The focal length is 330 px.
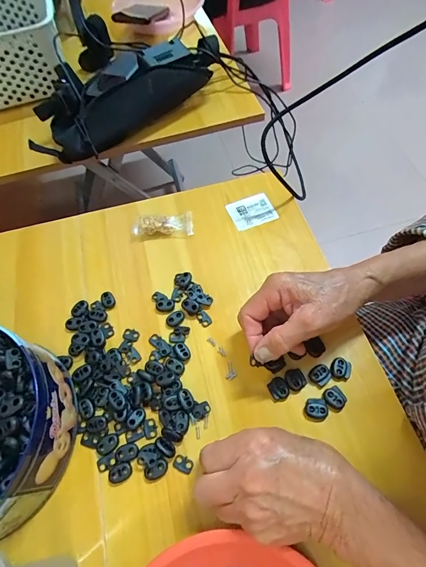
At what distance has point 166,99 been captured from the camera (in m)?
0.529

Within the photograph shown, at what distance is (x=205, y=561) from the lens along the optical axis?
0.858 ft

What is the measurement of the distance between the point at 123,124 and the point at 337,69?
2.439m

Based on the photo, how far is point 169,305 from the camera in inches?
15.07

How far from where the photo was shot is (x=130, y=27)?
0.617 metres

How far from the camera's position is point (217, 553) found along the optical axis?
0.261 meters

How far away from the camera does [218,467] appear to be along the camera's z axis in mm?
257

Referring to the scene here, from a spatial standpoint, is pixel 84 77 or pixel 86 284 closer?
pixel 86 284

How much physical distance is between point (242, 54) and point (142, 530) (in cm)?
169.6

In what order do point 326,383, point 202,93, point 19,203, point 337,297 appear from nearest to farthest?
point 337,297 → point 326,383 → point 202,93 → point 19,203

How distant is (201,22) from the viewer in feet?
3.114

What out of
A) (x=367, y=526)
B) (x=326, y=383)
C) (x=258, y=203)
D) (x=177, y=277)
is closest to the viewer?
(x=367, y=526)

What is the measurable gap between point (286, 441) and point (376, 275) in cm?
16.7

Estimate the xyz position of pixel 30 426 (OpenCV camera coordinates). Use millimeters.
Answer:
(-148, 116, 267)

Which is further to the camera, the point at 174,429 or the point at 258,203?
the point at 258,203

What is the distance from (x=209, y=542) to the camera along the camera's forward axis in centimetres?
25.9

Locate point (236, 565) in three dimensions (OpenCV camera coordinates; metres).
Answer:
(0.019, 0.225, 0.263)

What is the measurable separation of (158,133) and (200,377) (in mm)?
398

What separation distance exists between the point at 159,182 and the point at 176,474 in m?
0.987

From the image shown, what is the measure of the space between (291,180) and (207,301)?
46.8 cm

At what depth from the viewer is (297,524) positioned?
237 mm

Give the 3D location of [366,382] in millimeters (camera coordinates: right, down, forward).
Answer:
(156, 101, 336)

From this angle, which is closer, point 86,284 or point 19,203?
point 86,284
